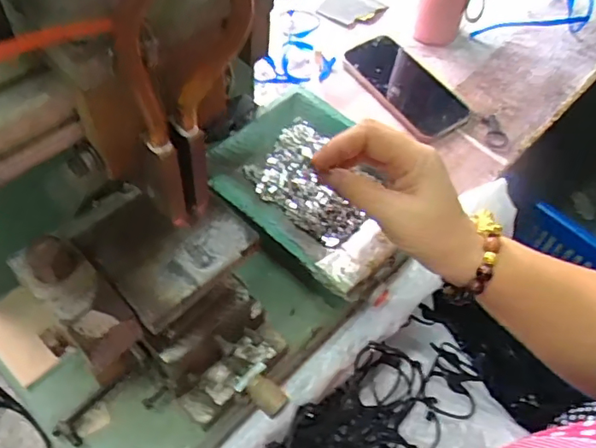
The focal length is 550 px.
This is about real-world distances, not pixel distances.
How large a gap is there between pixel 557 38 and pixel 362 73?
0.272 meters

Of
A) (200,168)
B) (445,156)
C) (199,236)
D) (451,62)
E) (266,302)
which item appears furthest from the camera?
(451,62)

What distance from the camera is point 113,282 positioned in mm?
288

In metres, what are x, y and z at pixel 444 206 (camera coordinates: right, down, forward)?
(0.097, -0.012, 0.366)

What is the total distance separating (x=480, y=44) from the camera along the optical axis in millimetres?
707

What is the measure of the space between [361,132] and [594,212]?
4.685 ft

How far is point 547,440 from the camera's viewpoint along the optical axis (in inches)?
11.79

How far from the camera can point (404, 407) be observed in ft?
1.758

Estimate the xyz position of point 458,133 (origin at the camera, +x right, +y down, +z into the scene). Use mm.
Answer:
(182, -102, 623)

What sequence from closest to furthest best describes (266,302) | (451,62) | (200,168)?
(200,168), (266,302), (451,62)

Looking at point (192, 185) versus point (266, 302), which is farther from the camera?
point (266, 302)

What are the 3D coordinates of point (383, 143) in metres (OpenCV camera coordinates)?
(0.057, -0.054, 0.368)

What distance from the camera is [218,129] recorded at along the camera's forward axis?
17.51 inches

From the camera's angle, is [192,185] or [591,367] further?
[591,367]

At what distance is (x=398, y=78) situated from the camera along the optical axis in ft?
2.155

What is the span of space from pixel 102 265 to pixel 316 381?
0.742 ft

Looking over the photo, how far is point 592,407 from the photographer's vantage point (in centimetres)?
34.0

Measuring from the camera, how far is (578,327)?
0.385 meters

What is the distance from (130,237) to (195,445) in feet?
0.543

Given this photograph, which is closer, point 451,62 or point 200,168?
point 200,168

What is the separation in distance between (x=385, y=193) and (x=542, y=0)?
68.8cm

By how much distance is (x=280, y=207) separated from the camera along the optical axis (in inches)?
18.64

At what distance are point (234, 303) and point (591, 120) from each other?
1197 millimetres
